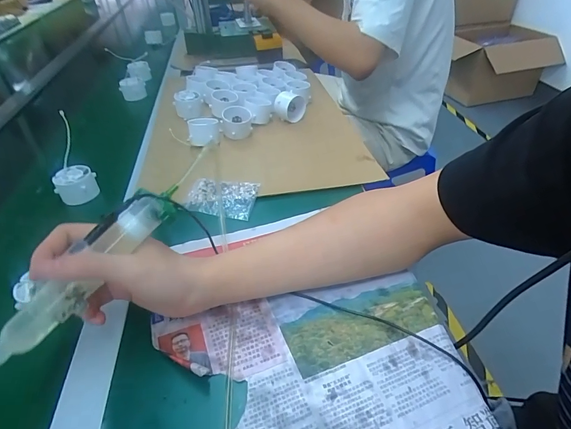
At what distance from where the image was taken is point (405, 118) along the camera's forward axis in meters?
1.003

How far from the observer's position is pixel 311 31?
878mm

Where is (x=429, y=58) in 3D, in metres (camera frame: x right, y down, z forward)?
(0.375, -0.406, 0.923)

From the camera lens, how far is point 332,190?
1.635 ft

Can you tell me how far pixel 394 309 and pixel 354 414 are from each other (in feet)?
0.366

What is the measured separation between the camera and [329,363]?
0.313m

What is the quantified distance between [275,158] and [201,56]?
1.842 ft

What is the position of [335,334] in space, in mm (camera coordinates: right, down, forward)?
(47, 113, 335)

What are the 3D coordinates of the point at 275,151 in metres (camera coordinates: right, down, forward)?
(-0.018, -0.108, 0.613)

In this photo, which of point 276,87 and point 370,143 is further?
point 370,143

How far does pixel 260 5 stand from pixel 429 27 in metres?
0.437

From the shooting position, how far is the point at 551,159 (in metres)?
0.253

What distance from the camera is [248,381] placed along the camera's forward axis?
30.1 cm

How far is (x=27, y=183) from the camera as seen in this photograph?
138.9 centimetres

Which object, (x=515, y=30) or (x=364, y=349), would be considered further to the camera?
(x=515, y=30)

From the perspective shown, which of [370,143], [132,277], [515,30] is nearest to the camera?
[132,277]

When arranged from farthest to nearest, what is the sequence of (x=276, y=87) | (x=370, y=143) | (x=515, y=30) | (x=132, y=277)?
(x=515, y=30), (x=370, y=143), (x=276, y=87), (x=132, y=277)

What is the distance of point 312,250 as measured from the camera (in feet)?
1.136

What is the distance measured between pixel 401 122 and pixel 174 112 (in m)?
0.628

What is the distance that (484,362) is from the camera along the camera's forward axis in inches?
39.73

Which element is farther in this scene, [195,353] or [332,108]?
[332,108]

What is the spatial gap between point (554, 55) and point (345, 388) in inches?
104.94

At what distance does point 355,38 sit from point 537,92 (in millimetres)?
2039
